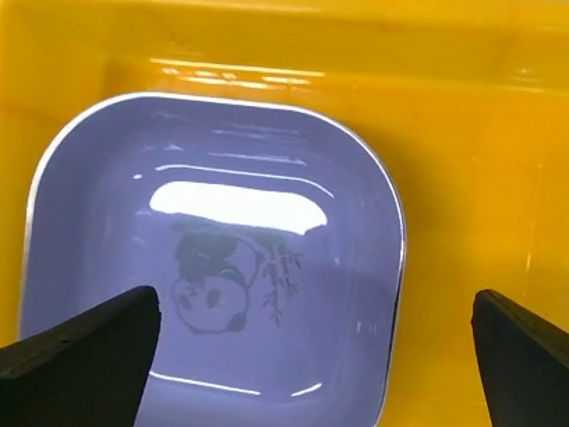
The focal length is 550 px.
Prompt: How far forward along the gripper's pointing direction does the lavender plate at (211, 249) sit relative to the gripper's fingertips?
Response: ~0.062 m

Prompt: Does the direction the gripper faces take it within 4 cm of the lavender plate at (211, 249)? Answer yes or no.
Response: no

